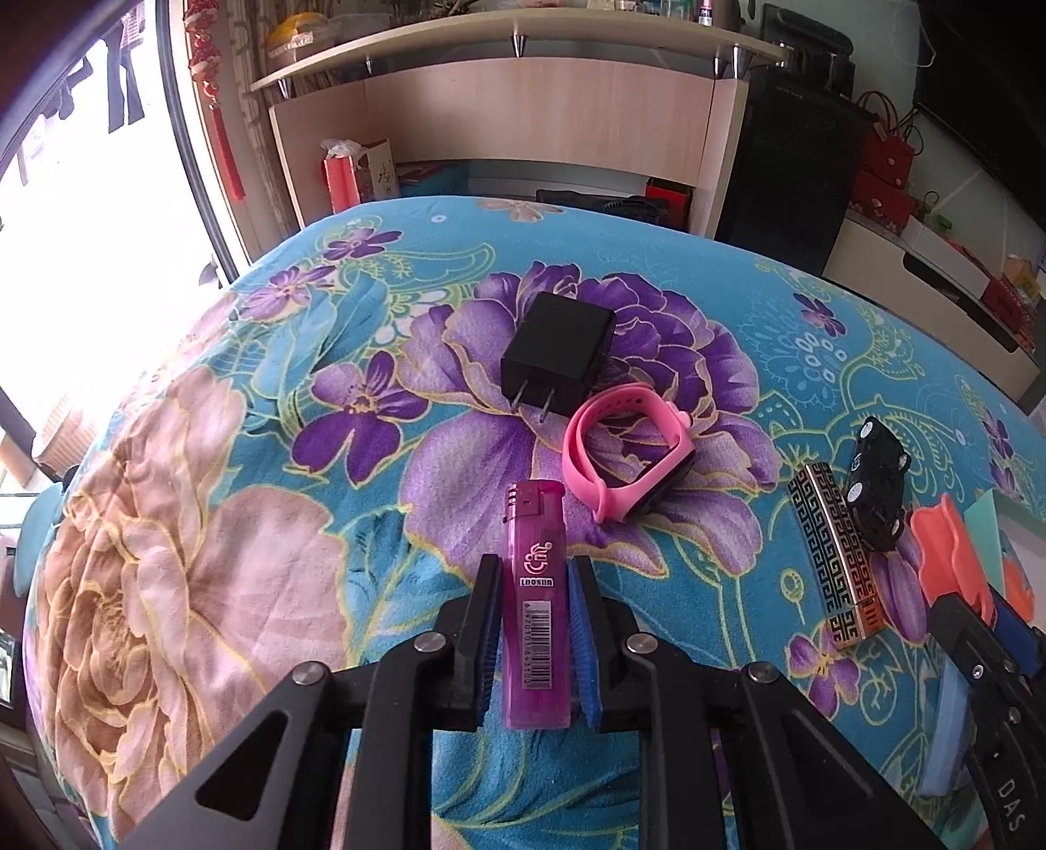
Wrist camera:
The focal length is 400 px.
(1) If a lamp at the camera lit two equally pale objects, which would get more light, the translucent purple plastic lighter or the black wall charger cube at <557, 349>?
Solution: the translucent purple plastic lighter
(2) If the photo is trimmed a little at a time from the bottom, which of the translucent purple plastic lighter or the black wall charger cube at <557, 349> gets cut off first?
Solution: the translucent purple plastic lighter
